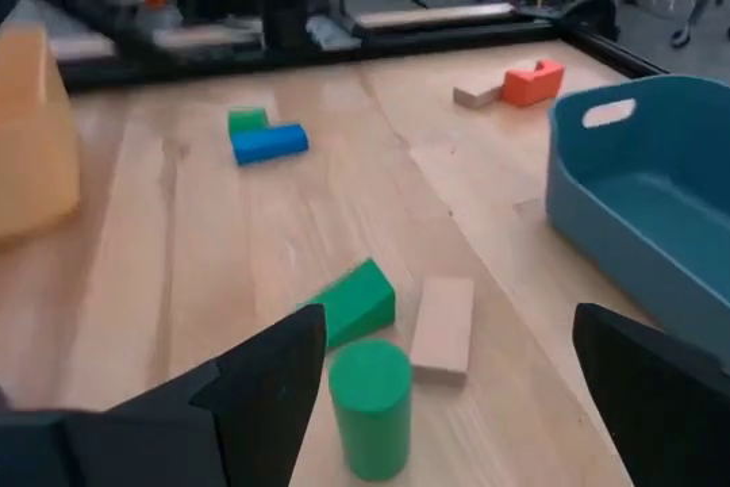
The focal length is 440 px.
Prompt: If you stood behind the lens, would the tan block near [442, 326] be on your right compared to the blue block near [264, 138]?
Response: Yes.

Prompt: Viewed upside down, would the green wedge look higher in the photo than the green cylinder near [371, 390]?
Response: No.

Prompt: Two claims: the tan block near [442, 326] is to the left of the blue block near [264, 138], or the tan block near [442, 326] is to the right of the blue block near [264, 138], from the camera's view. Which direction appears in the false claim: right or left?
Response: Left.

